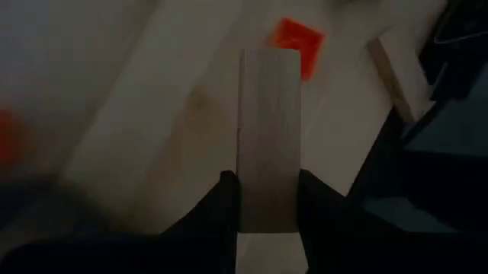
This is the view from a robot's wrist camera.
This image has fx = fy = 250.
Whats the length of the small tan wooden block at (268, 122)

It's 2.9 in long.

